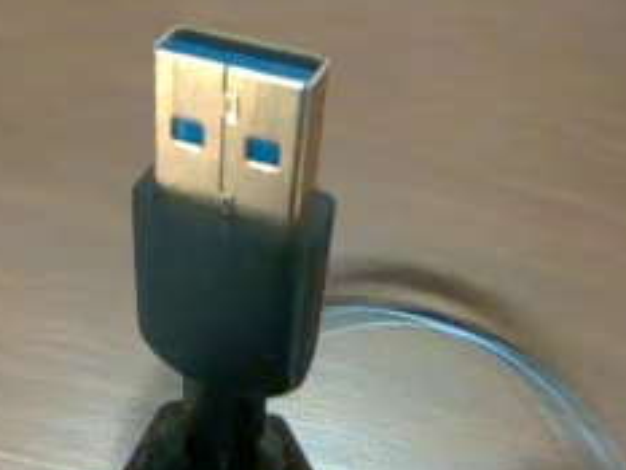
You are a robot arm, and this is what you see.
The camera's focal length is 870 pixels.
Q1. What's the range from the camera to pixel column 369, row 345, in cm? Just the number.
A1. 28.2

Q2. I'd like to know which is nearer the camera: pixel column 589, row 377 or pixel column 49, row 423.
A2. pixel column 49, row 423

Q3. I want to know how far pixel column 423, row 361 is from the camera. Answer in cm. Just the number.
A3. 28.8

